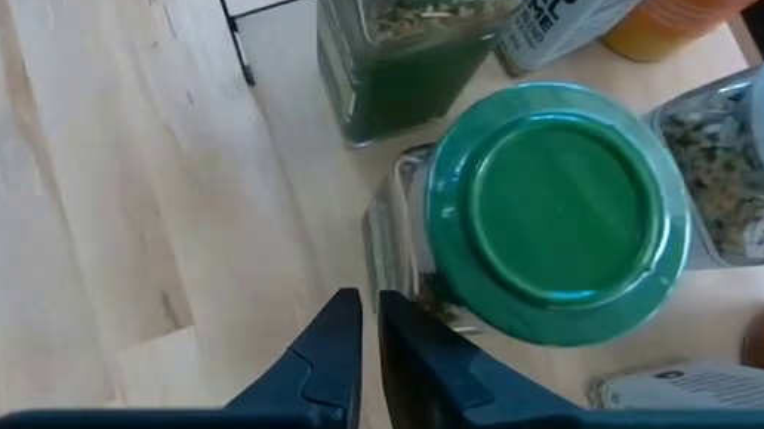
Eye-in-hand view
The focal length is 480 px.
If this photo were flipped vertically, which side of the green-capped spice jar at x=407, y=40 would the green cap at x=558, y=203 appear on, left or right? right
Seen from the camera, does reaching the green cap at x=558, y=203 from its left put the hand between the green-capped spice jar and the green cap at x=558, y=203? yes
